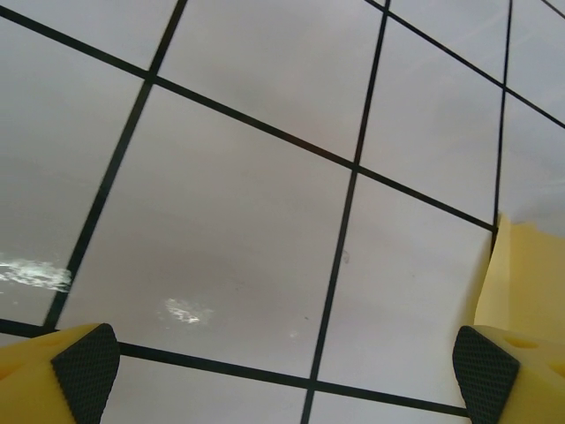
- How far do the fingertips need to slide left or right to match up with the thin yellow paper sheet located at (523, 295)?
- Right: 140 millimeters
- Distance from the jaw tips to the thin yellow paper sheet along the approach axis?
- 92 millimeters
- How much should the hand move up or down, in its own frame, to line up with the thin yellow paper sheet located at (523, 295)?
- Down: 60 millimeters
